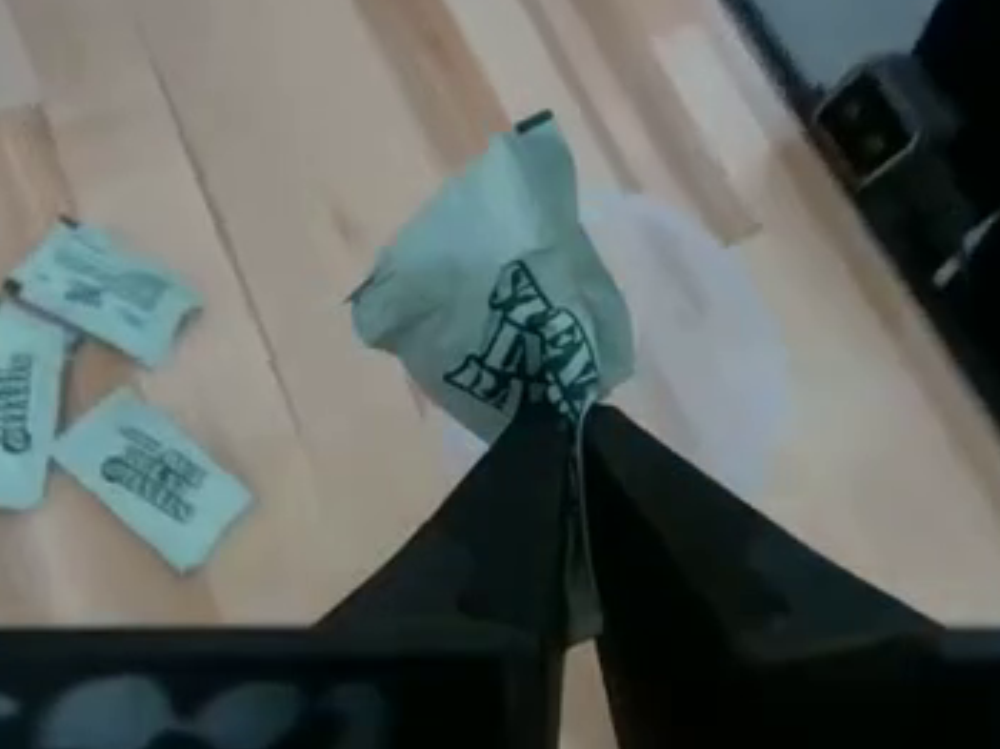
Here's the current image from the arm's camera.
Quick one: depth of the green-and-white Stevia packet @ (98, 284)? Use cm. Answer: Around 32.6 centimeters
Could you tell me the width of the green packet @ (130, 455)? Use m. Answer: Around 0.033 meters
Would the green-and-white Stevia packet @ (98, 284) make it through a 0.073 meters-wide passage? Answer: Yes
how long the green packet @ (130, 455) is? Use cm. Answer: Around 6.0 centimeters
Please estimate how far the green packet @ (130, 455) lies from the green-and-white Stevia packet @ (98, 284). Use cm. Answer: Around 6.4 centimeters
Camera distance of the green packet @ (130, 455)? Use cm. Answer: Around 30.5 centimeters
